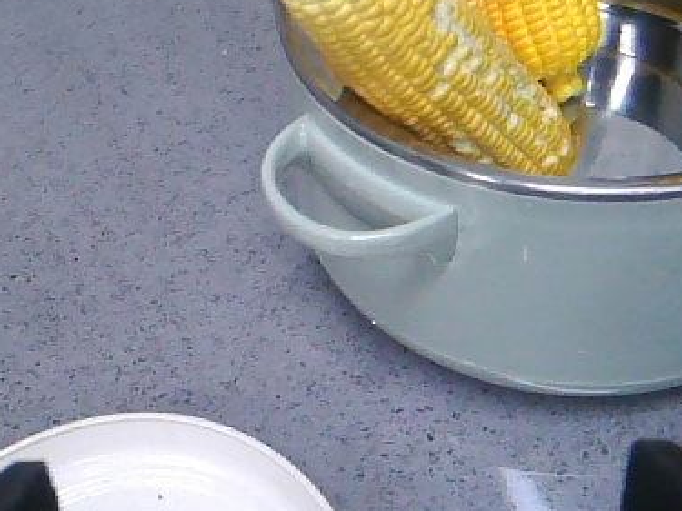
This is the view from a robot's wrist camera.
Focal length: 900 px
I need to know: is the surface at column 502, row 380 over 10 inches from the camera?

Yep.

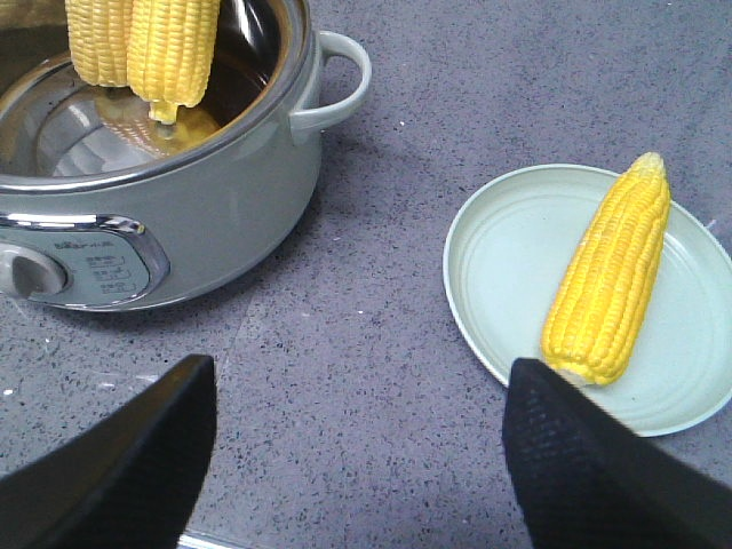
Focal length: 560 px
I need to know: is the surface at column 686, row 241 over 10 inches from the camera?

Yep.

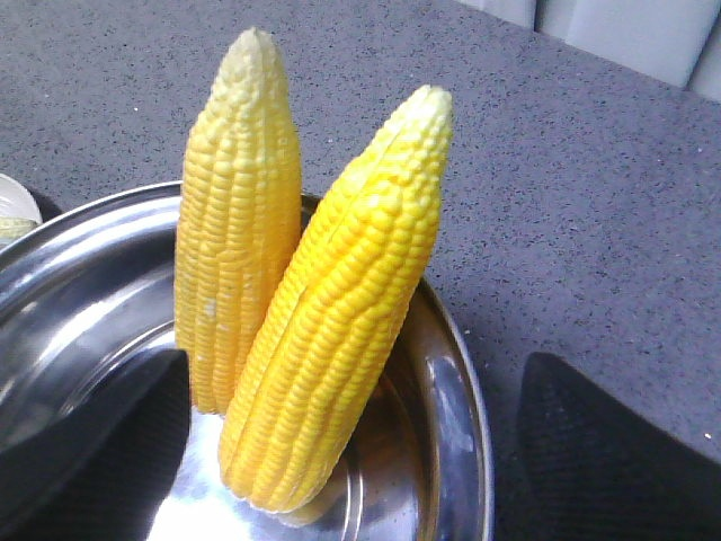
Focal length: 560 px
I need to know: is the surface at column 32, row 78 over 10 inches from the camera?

Yep.

